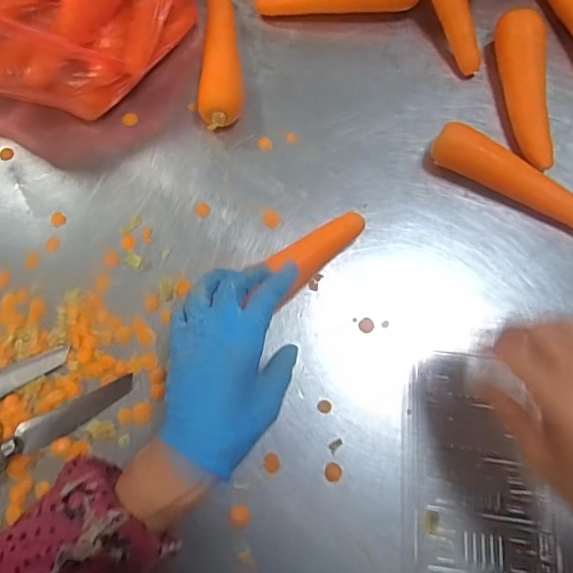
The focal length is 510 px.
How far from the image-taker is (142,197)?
52.3 cm

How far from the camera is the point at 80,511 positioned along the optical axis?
327 mm

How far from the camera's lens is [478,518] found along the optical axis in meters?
0.472

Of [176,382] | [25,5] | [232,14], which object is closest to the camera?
[176,382]

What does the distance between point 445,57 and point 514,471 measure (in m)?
0.423

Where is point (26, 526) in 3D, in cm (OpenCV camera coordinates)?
(-16.5, 14.6, 33.8)

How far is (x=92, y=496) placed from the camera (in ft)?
1.091

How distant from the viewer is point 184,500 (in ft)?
1.142

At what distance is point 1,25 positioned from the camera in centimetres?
42.8

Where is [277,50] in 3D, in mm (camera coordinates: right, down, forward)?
(-11, -286, 571)

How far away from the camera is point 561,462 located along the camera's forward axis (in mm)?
351

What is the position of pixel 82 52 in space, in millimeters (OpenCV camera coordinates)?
(-208, -238, 467)

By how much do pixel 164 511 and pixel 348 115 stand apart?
0.421m

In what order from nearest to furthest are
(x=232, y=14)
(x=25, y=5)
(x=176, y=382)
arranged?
1. (x=176, y=382)
2. (x=25, y=5)
3. (x=232, y=14)

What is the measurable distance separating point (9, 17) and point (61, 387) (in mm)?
356

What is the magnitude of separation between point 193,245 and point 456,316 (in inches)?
10.48

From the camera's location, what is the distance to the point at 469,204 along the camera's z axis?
53.3cm

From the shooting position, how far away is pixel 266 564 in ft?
1.530

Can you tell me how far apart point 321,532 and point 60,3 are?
546mm

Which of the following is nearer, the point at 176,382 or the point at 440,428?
the point at 176,382

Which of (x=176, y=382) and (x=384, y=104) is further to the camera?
(x=384, y=104)

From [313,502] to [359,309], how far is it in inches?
6.65
